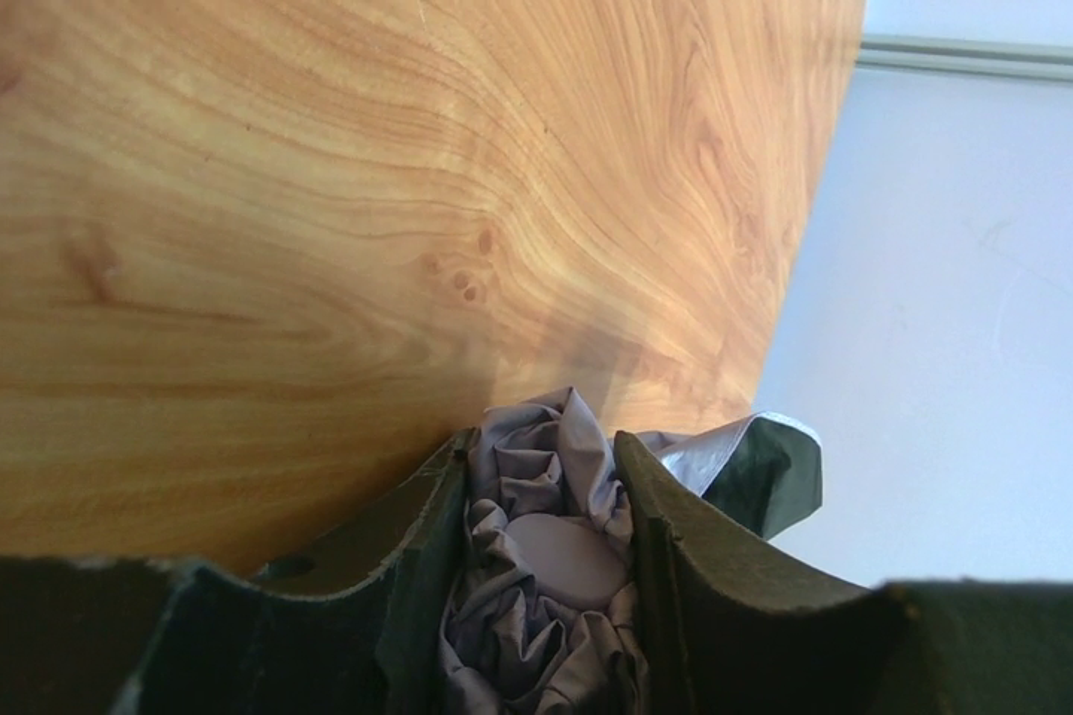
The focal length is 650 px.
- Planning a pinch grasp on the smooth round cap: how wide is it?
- Somewhere near 0.014 metres.
